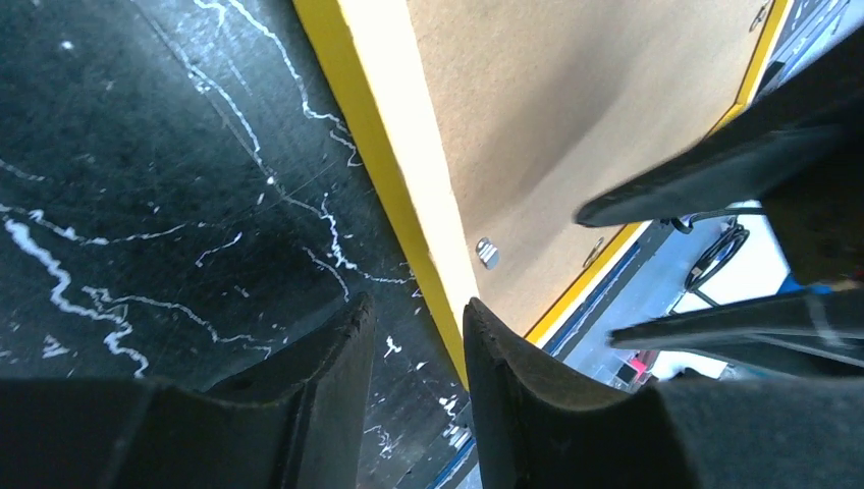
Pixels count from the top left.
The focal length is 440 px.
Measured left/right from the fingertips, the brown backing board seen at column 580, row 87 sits 6.6 cm right.
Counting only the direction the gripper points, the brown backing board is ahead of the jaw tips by 8.2 cm.
